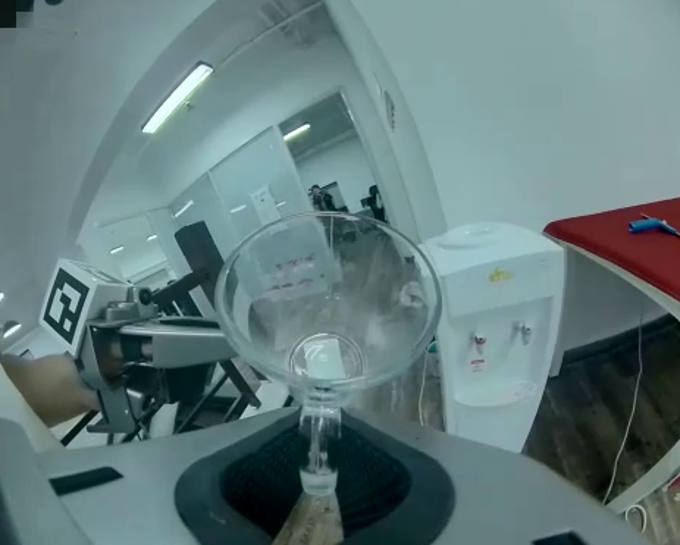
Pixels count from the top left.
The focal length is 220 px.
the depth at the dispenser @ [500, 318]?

433mm

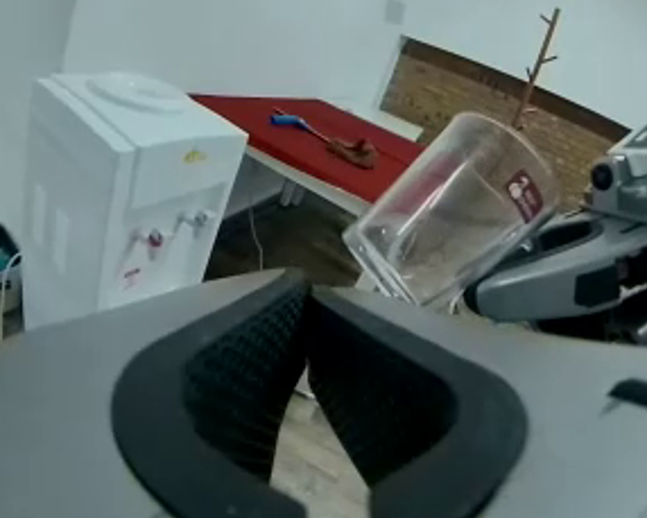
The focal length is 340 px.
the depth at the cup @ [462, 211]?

158mm

